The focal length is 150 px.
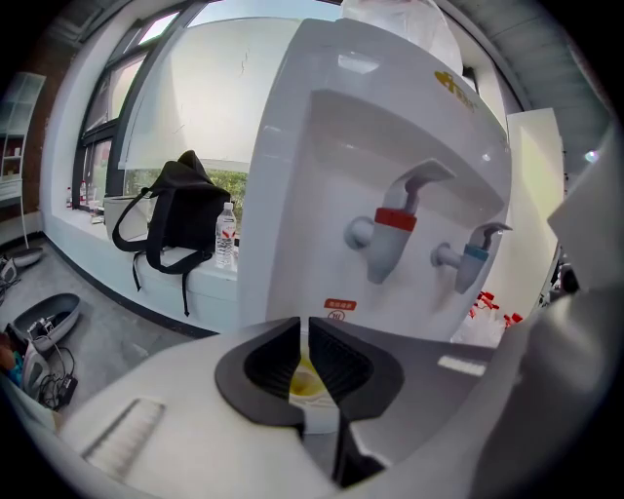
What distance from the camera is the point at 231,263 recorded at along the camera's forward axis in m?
0.545

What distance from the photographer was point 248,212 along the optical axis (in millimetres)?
110

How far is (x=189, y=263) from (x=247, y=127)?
722 millimetres

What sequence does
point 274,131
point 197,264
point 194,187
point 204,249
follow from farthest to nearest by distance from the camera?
point 204,249
point 197,264
point 194,187
point 274,131

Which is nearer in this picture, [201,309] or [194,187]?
[194,187]

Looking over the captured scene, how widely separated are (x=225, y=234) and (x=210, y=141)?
0.600 m

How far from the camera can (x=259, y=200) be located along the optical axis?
10.8cm

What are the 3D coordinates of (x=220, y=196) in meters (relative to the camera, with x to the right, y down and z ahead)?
(-0.365, -0.211, 0.532)

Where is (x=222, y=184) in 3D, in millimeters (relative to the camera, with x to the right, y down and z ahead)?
(-479, -348, 705)

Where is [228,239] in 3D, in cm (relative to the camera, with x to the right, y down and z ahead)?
(-29.6, -3.1, 49.6)

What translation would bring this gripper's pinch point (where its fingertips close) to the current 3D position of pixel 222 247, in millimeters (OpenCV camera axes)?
(-333, -56, 392)

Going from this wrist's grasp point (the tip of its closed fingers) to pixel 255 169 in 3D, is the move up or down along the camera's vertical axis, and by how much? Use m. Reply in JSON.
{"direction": "up", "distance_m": 0.116}

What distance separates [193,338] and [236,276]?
442mm

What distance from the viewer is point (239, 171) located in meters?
0.686

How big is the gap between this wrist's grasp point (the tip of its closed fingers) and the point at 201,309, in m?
0.630

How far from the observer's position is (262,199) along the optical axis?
0.356ft

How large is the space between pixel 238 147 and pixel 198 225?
46.4 cm

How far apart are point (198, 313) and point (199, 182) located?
530mm

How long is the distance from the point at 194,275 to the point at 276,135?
1.832 feet

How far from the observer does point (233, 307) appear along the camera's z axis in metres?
0.510

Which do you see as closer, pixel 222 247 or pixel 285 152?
pixel 285 152

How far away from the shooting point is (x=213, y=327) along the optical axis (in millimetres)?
536

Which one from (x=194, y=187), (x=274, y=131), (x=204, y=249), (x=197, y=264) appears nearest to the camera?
(x=274, y=131)

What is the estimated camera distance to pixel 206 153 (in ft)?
2.060

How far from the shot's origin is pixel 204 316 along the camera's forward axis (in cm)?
51.1
